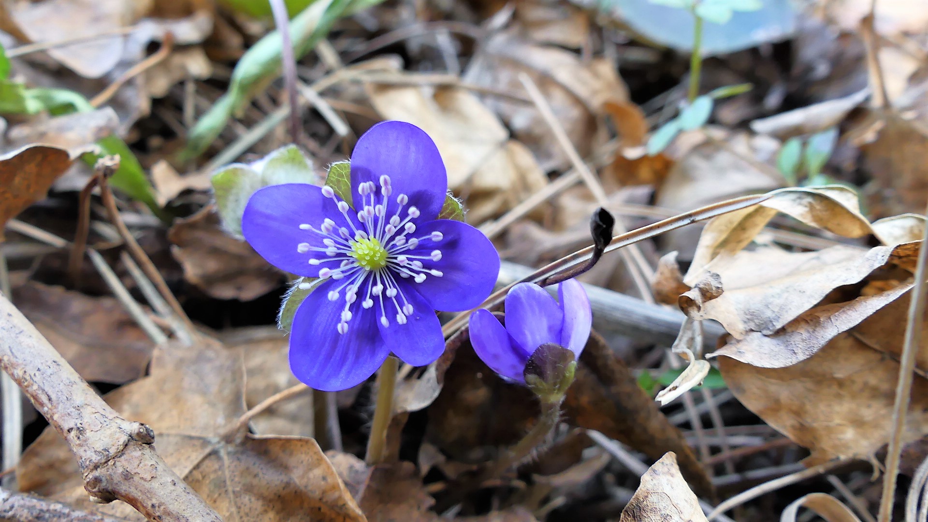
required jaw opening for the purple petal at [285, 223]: 0.009 meters
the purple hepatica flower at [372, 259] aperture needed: 0.026 meters
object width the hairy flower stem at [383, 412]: 0.002 meters
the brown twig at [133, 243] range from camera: 0.103 meters
